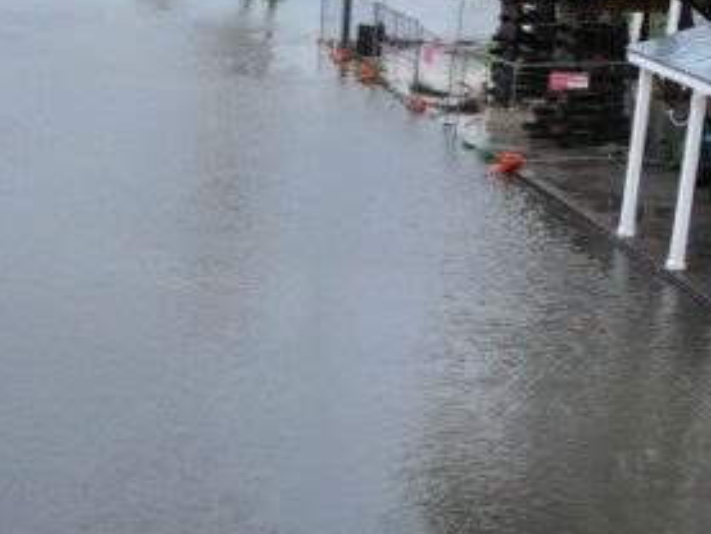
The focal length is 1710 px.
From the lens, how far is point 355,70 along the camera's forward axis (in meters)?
36.8

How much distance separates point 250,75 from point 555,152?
8.27 meters

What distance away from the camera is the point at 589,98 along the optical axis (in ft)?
101

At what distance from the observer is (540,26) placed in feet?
108

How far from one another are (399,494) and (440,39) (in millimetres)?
25251

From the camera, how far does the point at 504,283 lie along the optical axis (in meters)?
21.9

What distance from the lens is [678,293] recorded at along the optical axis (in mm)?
21868

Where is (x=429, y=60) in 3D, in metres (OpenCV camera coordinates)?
(1.51, -4.35, 37.15)

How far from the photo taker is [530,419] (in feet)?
56.2

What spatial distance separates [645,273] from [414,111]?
35.7 feet

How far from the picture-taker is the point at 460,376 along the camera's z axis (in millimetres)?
18267

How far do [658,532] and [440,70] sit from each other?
74.8 feet

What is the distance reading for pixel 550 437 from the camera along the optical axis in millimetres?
16744

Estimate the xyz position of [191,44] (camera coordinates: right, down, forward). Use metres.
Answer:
(-3.76, -5.07, 39.27)

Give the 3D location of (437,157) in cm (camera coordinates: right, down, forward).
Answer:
(132, -180, 2921)

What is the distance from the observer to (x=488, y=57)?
3554cm

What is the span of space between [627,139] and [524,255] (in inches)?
323
